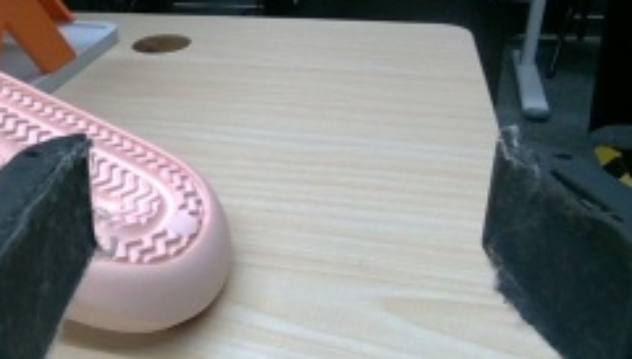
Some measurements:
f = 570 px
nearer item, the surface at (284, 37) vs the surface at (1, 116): The surface at (1, 116).
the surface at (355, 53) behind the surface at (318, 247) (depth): 0.198 m.
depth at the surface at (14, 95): 0.233 m.
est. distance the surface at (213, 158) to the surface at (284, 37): 0.205 m.
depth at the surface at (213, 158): 0.302 m.
